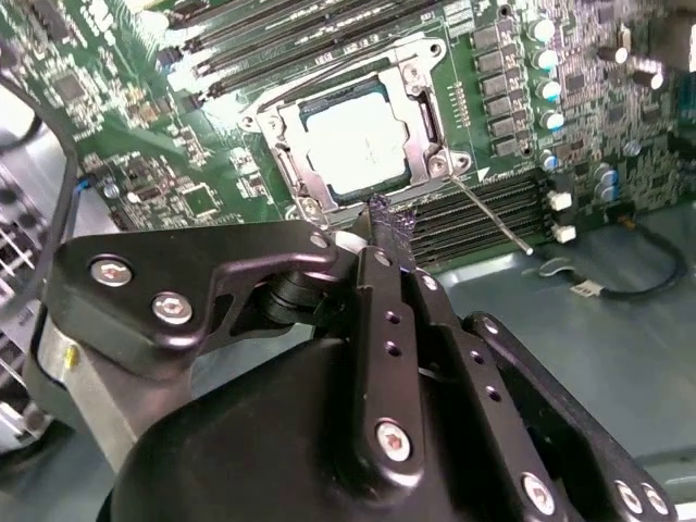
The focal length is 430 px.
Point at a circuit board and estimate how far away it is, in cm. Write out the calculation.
Position in the image: (172, 92)
Edge pixels: (60, 115), (675, 115)
Apparent span = 675 − 60 = 615 px
Real span ≈ 30.0 cm
Distance from the camera = focal length × real span / apparent span = 430 × 30.0 / 615 = 21.0 cm
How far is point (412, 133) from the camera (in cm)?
20.6
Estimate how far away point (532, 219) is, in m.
0.233
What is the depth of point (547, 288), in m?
0.221
